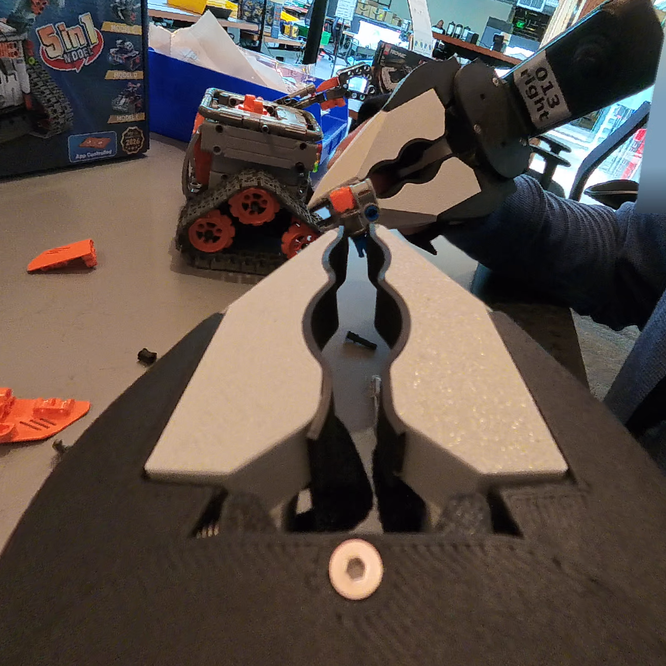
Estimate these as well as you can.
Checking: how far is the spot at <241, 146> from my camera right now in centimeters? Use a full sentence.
The spot at <241, 146> sits 31.7cm from the camera.
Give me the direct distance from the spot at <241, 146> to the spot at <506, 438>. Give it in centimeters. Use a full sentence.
As the crow flies, the spot at <241, 146> to the spot at <506, 438> is 31.3cm.
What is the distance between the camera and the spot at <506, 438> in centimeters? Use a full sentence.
The range from the camera to the spot at <506, 438> is 6.9cm.
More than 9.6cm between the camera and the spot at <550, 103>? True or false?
True
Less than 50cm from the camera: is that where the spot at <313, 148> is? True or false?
True
